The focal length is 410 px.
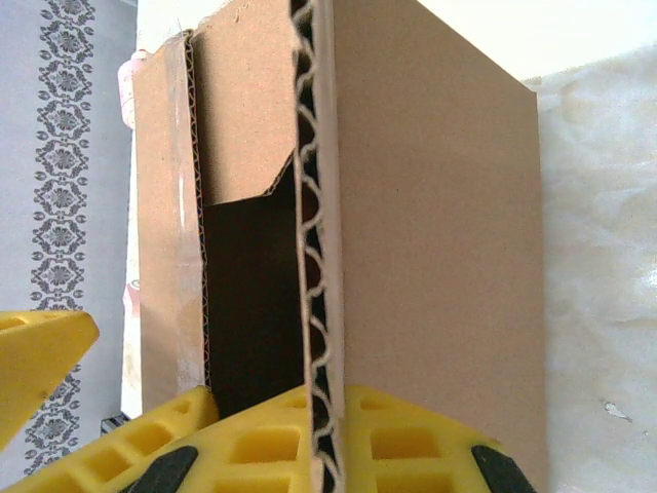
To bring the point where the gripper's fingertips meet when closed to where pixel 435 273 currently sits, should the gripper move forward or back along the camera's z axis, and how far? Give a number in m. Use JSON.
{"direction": "forward", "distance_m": 0.039}

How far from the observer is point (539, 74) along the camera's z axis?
0.755ft

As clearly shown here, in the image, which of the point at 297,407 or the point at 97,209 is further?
the point at 97,209

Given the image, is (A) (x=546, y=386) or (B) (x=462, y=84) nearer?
(B) (x=462, y=84)

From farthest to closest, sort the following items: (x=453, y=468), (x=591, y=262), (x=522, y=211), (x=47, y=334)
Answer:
(x=591, y=262), (x=522, y=211), (x=47, y=334), (x=453, y=468)

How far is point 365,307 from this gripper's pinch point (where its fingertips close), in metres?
0.03

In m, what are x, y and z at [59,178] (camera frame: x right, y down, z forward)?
(-0.416, -0.112, 0.616)

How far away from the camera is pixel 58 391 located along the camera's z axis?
625 millimetres

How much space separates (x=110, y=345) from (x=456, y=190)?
27.65 inches

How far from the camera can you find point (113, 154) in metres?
0.67

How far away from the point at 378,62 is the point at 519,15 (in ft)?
0.60

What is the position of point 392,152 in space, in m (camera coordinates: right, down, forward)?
(0.018, -0.028, 0.116)

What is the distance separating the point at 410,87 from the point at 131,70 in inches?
15.26

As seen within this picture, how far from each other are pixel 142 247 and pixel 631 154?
242mm

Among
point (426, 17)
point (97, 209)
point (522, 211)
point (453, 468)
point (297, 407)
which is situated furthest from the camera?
point (97, 209)

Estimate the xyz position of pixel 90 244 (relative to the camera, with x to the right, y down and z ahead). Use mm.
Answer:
(-387, -10, 652)

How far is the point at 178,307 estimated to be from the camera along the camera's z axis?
0.16m

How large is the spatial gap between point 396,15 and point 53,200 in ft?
2.17

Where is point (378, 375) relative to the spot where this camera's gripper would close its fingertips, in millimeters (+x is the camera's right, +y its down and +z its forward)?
(13, -1, 18)

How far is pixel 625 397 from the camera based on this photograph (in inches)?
7.90

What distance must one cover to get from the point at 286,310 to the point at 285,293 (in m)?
0.01

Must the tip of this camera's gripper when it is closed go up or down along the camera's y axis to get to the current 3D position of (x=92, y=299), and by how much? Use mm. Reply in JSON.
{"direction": "down", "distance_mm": 44}

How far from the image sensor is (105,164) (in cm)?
66.3

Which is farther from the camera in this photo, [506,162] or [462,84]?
[506,162]

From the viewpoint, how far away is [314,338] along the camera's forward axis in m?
0.06

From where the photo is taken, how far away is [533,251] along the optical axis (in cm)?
20.0

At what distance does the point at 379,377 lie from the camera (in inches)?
4.41
